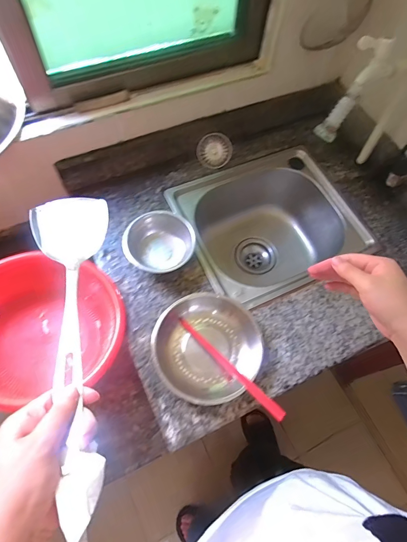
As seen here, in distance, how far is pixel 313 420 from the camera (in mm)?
1406

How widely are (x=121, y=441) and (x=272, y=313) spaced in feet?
1.286

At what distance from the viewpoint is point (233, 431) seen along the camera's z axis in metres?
1.310

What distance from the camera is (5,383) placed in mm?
599

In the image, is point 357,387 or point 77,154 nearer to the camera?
point 77,154

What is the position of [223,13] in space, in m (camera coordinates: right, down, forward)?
(0.040, -0.508, 0.670)

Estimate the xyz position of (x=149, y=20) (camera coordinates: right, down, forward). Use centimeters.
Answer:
(-9.8, -46.1, 62.3)

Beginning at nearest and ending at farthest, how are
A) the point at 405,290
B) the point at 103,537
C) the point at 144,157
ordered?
the point at 405,290 → the point at 144,157 → the point at 103,537

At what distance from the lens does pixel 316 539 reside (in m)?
0.294

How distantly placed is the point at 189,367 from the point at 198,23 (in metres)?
0.662

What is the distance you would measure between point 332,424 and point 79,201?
4.445 ft

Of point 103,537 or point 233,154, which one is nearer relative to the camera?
point 233,154

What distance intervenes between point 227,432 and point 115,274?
92.2 cm

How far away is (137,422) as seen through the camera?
0.701 meters

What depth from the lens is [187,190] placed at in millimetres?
783

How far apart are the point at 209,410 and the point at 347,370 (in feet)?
3.290

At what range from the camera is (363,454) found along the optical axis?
1.330 metres

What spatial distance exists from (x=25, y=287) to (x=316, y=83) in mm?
839

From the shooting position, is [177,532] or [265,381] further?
[177,532]

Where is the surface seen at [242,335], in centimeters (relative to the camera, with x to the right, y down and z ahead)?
(7.2, 11.9, 62.2)

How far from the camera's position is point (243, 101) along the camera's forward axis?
77.3 cm

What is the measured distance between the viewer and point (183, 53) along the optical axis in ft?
2.285

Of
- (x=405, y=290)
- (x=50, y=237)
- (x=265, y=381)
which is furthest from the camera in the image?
(x=265, y=381)
